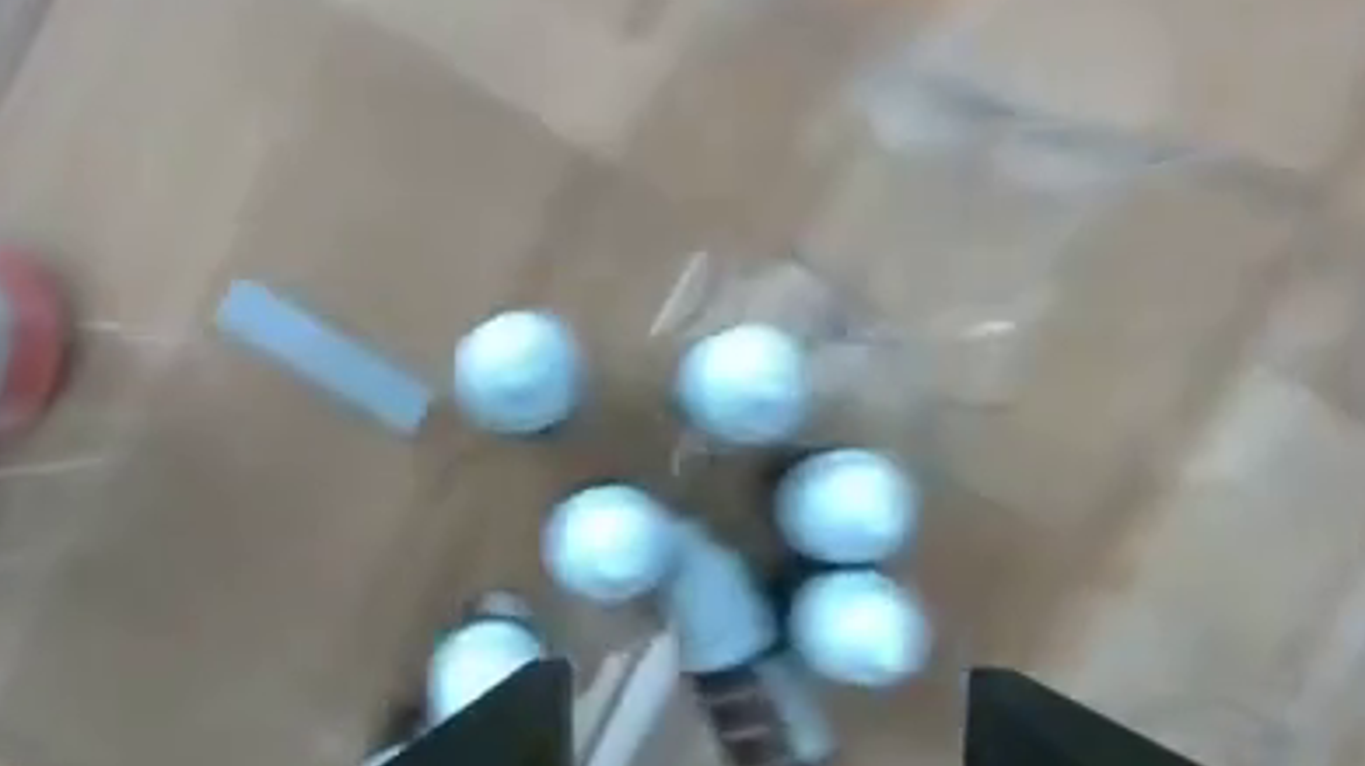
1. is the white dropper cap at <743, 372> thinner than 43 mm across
yep
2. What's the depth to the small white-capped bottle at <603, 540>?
about 169 mm
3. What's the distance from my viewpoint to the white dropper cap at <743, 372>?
about 197 mm
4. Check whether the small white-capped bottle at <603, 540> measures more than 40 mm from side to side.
nope
